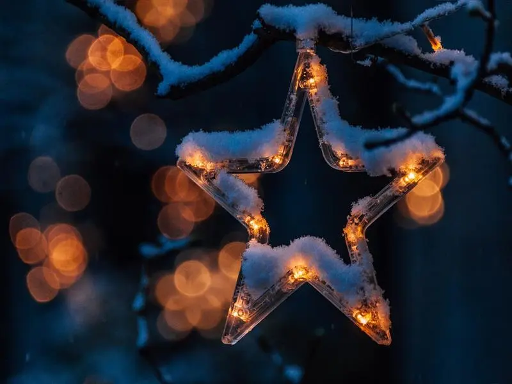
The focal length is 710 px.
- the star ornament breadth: 19.5 cm.
